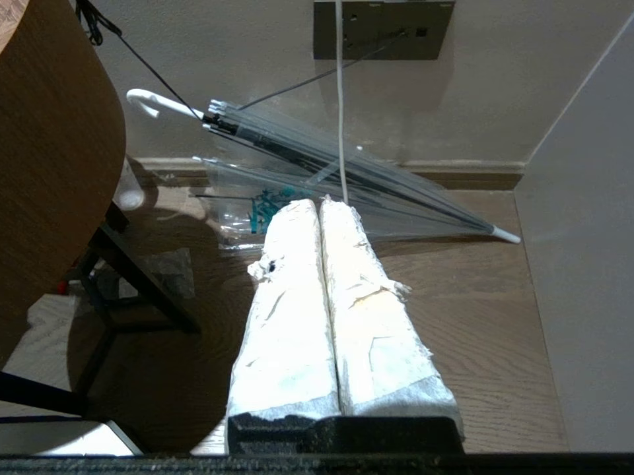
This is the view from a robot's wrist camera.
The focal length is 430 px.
Prompt: So how far away from us is the point at (108, 148) in this picture (mm)? Tell me briefly.
Response: Around 344 millimeters.

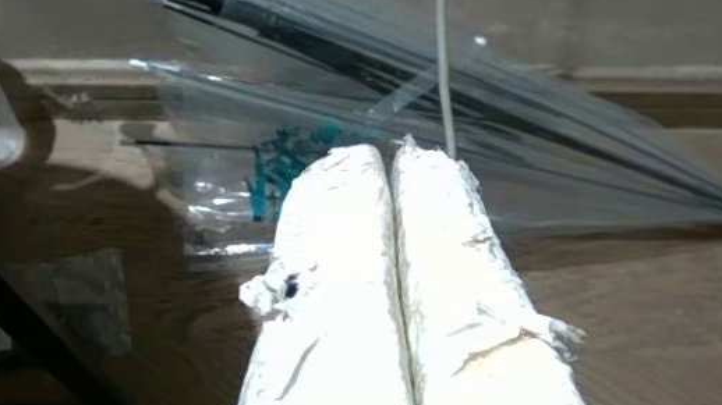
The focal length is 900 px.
Prompt: So how far away from us is the point at (714, 82) in this picture (mm)? Tell me briefly.
Response: Around 831 millimeters.

